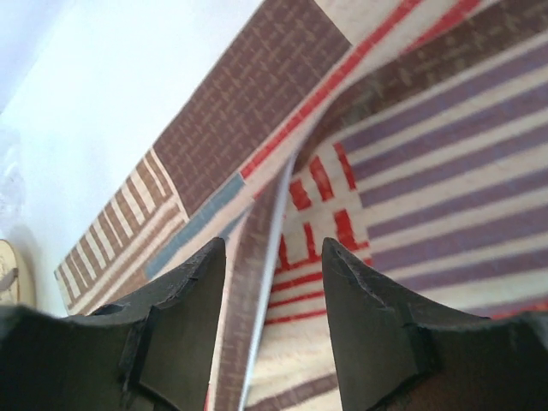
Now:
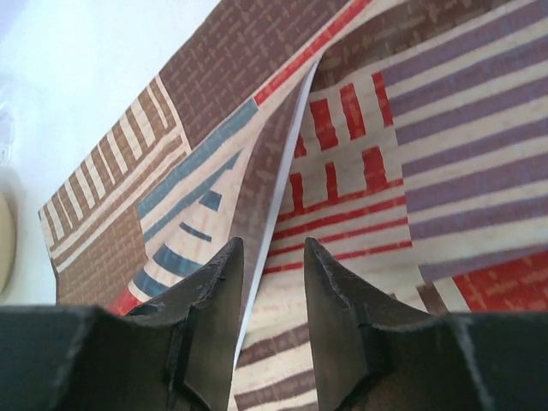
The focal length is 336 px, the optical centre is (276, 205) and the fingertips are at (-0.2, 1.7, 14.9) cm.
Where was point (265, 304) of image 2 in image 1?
[261, 354]
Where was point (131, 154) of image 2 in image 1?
[134, 220]
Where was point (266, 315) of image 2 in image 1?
[262, 364]
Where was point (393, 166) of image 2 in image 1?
[359, 228]
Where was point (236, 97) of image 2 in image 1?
[224, 170]
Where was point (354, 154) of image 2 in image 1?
[327, 215]
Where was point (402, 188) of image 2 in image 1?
[368, 250]
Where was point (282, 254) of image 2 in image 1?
[275, 308]
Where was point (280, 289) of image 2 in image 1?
[273, 340]
